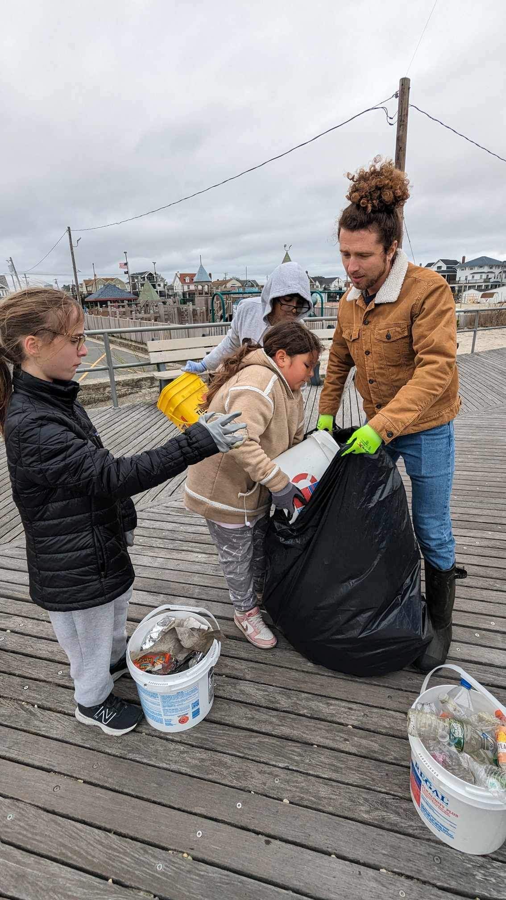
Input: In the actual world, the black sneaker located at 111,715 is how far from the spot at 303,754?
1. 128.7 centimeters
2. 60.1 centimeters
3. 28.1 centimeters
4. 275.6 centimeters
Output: 2.
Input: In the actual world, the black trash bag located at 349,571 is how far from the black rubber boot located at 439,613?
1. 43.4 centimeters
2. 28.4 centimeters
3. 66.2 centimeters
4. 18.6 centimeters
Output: 1.
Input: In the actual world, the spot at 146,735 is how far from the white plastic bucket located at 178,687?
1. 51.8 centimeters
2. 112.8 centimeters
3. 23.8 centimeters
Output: 3.
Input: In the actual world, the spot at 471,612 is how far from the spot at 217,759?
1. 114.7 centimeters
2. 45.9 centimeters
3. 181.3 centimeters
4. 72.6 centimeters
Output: 1.
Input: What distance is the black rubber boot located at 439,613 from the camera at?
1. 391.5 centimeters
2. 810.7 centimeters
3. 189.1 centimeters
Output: 3.
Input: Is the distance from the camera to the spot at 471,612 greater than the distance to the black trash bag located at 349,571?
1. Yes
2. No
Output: 1.
